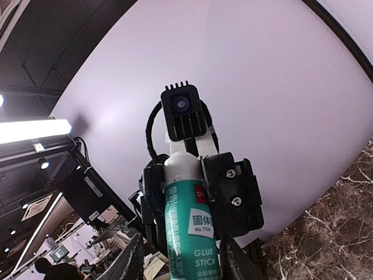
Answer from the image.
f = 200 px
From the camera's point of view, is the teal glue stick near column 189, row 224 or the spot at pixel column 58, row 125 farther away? The spot at pixel column 58, row 125 is more distant.
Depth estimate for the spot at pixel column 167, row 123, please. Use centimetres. Around 18.5 cm.
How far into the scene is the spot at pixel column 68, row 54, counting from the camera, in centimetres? Estimated at 259.1 cm.
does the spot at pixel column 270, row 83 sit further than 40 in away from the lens nope
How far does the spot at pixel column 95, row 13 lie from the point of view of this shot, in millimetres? Estimated at 2331 mm.
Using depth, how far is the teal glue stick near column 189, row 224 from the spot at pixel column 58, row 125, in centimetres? Around 66.0 cm.
